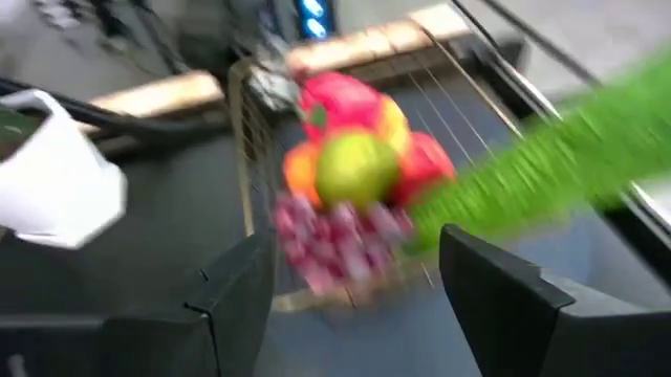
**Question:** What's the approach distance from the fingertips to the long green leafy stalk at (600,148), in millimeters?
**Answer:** 56 millimeters

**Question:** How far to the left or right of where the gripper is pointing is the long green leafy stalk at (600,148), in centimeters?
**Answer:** right by 11.3 centimeters

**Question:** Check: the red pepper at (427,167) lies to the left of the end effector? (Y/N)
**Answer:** N

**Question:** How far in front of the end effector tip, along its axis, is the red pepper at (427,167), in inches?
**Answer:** 5.5 inches

